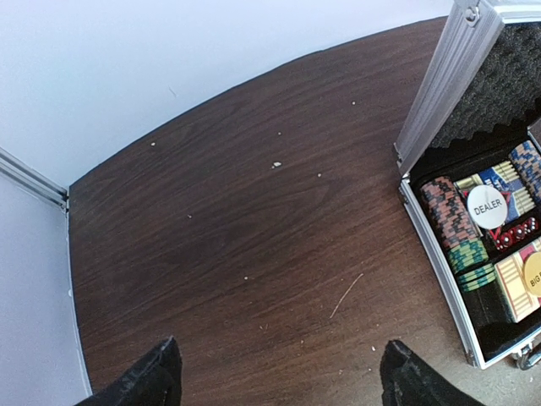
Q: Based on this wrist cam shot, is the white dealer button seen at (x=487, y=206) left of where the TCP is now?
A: No.
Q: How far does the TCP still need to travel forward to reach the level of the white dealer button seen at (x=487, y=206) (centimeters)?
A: 15.3 centimeters.
